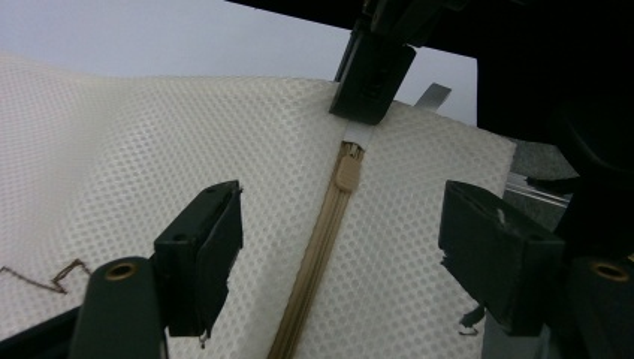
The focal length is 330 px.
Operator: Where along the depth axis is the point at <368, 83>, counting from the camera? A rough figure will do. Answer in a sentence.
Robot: It's 14 centimeters away.
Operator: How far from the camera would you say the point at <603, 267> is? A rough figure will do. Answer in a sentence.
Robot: The camera is 6 centimeters from the point at <603, 267>.
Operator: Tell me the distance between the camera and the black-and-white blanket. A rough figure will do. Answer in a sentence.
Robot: I can't see the black-and-white blanket here.
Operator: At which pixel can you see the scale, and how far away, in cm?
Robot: There isn't a scale in this view.
